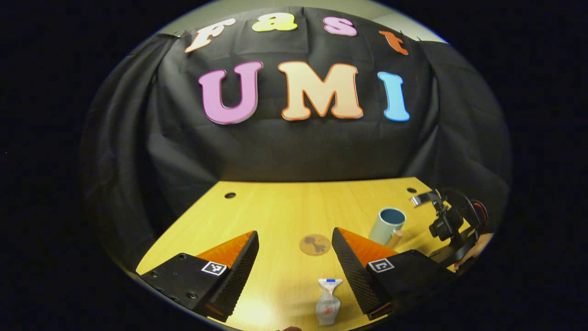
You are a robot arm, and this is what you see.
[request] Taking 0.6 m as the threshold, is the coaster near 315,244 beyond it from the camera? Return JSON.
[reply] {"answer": false}
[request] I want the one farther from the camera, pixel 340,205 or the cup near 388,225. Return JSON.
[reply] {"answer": "pixel 340,205"}
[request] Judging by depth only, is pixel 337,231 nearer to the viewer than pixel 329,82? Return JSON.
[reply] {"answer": true}
